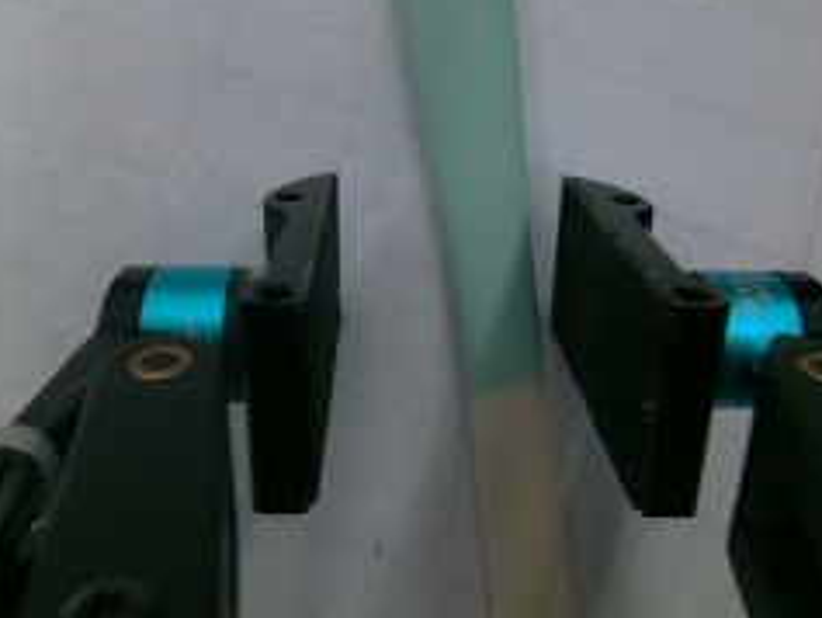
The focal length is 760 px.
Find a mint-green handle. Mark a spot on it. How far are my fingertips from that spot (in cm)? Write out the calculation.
Where the fingertips would meet: at (442, 255), depth: about 11.4 cm
Mint-green handle: at (456, 8), depth: about 11.7 cm
Ahead = object depth - fingertip depth = 11.7 - 11.4 = 0.3 cm
Right of the fingertips: about 0.2 cm
Down from the fingertips: about -3.8 cm
Straight-line distance = sqrt(ahead^2 + right^2 + down^2) = sqrt(0.3^2 + 0.2^2 + (-3.8)^2) = 3.8 cm
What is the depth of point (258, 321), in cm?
7.0
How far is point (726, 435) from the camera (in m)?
0.094
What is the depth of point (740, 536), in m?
0.071
